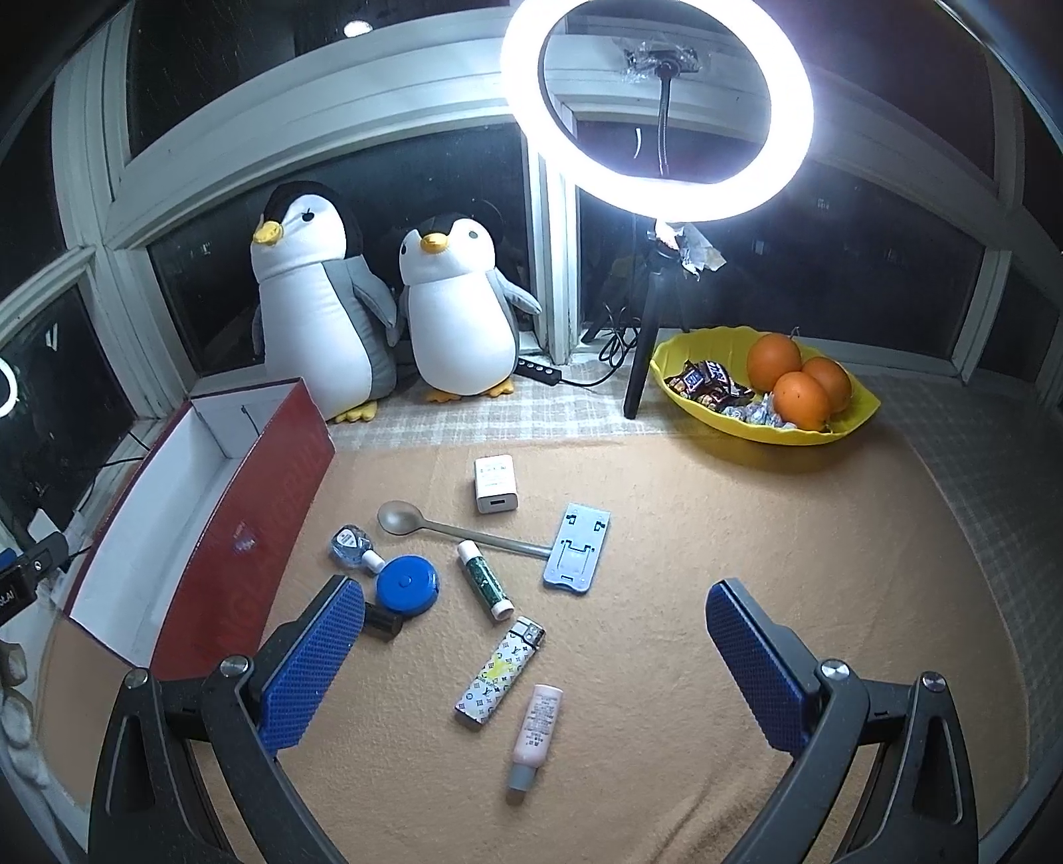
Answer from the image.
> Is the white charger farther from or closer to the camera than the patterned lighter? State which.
Farther
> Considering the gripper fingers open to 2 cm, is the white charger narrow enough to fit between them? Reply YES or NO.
NO
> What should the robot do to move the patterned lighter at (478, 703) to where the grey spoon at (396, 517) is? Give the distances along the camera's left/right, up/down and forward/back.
8.5 cm to the left / 10.8 cm up / 11.6 cm forward
